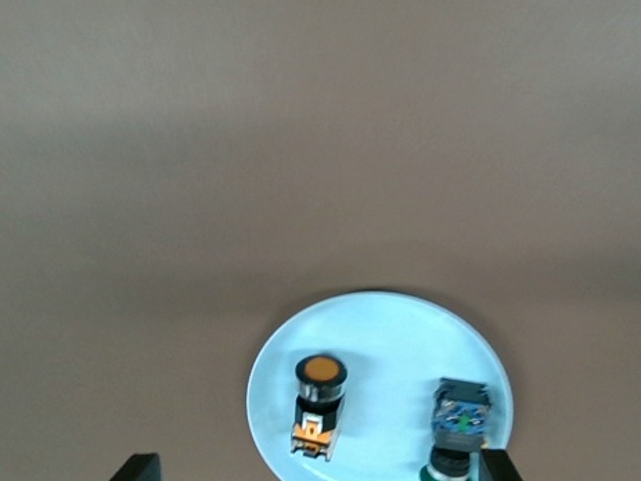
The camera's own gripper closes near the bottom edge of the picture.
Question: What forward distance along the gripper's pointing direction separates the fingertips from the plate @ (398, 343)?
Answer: 0.209 m

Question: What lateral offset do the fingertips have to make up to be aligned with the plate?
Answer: right 0.038 m

